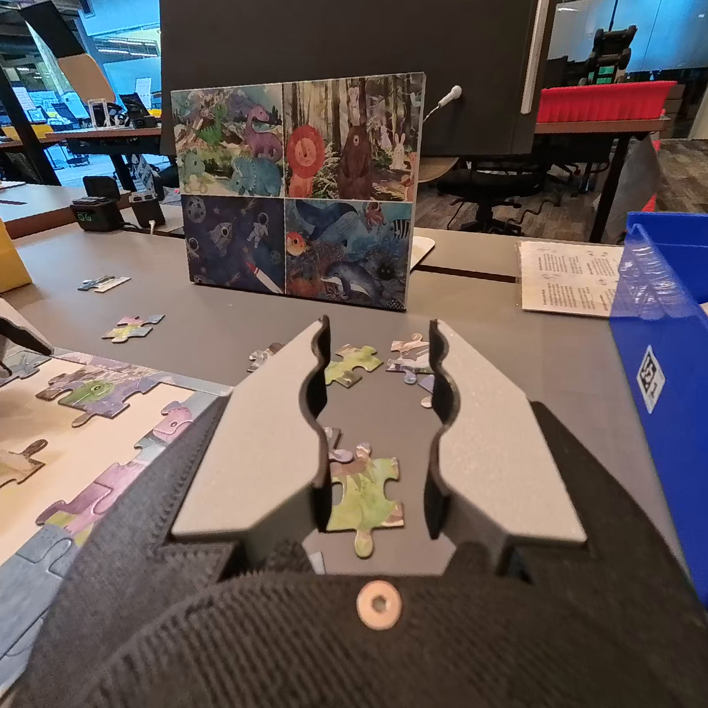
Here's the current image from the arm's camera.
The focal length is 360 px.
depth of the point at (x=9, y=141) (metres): 3.497
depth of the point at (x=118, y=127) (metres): 2.404
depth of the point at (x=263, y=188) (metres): 0.425
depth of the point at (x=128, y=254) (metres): 0.631
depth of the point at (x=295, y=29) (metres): 0.398
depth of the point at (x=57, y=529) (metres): 0.226
